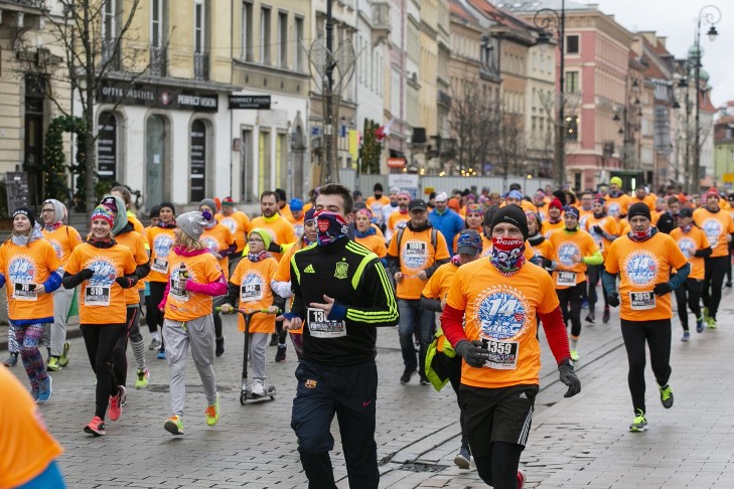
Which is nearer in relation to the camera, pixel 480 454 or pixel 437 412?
pixel 480 454

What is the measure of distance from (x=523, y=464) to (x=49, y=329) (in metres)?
7.31

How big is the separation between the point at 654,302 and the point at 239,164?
34.5 metres

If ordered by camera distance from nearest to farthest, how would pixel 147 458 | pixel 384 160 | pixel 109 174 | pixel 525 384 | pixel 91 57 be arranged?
pixel 525 384, pixel 147 458, pixel 91 57, pixel 109 174, pixel 384 160

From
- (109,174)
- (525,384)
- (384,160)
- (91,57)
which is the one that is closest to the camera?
(525,384)

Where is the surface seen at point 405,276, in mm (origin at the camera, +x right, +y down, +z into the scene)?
(371, 308, 15003)

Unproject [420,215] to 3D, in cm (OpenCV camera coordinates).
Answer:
(52, -28, 1508)

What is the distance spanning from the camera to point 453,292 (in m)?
7.91

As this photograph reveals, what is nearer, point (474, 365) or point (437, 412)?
point (474, 365)

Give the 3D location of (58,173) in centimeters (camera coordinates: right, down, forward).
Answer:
(-685, -158, 3433)

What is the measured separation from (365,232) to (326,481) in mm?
10164

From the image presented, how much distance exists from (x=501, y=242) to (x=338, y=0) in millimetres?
48725

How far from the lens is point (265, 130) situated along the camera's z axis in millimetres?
48363

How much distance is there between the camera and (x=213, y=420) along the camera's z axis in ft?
39.7

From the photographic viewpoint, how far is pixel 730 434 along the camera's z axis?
39.1 ft

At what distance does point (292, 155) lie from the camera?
169 feet

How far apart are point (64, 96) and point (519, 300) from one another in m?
29.2

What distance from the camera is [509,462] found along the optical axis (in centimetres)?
743

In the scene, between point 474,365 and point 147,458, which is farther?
point 147,458

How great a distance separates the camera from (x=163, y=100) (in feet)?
135

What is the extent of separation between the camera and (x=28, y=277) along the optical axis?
42.9ft

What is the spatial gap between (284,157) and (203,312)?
3888cm

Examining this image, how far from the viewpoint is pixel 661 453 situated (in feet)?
36.2
